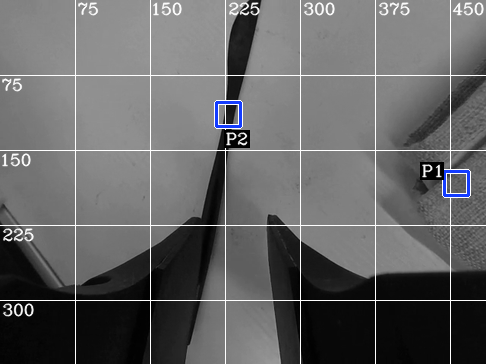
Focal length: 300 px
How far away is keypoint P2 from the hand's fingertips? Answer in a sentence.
Keypoint P2 sits 6.6 centimetres from the gripper's fingertips.
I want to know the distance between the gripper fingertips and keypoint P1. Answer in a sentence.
Keypoint P1 sits 9.9 centimetres from the gripper's fingertips.
